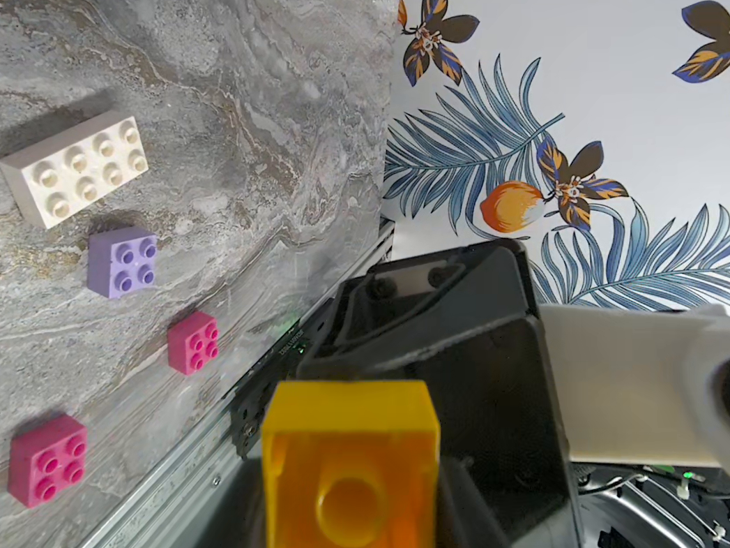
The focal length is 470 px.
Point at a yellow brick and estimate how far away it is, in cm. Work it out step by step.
Position in the image: (348, 437)
Endpoints: (265, 494), (434, 494)
Span in pixels = 434 − 265 = 169 px
True span ≈ 3.1 cm
Distance = focal length × true span / span in pixels = 470 × 3.1 / 169 = 8.6 cm
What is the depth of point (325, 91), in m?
0.464
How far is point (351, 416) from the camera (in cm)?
9.0
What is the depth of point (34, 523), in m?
0.284
